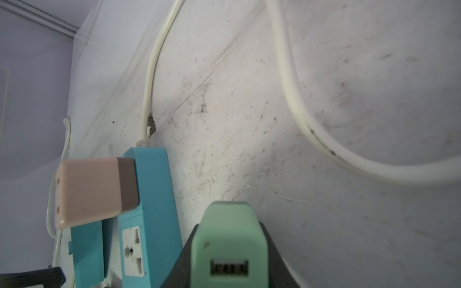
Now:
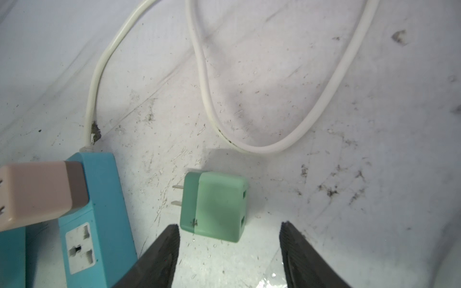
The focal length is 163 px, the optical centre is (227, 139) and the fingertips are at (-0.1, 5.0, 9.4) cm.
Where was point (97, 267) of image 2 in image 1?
[145, 279]
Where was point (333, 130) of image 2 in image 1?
out of view
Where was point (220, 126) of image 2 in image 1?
[312, 124]
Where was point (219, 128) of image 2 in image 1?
[311, 126]
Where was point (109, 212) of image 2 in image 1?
[158, 217]
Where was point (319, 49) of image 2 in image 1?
out of view
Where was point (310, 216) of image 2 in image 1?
out of view
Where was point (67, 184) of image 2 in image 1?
[118, 183]
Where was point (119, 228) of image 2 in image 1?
[168, 237]
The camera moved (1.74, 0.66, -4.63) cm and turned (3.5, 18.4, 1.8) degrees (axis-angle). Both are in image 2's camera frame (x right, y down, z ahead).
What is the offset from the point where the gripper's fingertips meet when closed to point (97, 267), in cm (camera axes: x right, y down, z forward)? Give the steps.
Match in image 1: (145, 279)
Lens distortion: small
Corrected for the turn = (145, 279) rotated by (-3.5, -18.4, -1.8) degrees = (60, 344)
Disparity in y = 344 - 267 = 77 px
Pixels from centre = 344 - 139 = 205 px
Depth = (focal length * move down - pixels from centre * move ahead) / disparity = (163 * 0.66 - 205 * (-4.63)) / 77 = (107.58 - (-949.15)) / 77 = 1056.73 / 77 = 13.7 cm
Right of the camera: about -11.0 cm
Down from the camera: about 10.1 cm
Offset = (right, down, depth) - fingertips = (-11.0, 10.1, 13.7) - (-0.1, 5.0, 9.4) = (-10.9, 5.1, 4.3) cm
If I closed now, would that point be between the fingertips? no
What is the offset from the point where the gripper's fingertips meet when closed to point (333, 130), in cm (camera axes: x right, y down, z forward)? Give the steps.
Match in image 1: out of view, so can't triangulate
Depth by eye: about 11.8 cm
Right of the camera = (x - centre x) * depth / focal length = (333 - 227) * 11.8 / 163 = 7.7 cm
Down from the camera = (y - centre y) * depth / focal length = (130 - 139) * 11.8 / 163 = -0.7 cm
Offset = (right, down, depth) - fingertips = (7.7, -0.7, 11.8) - (-0.1, 5.0, 9.4) = (7.8, -5.7, 2.4) cm
If I closed now, would that point be between the fingertips? no
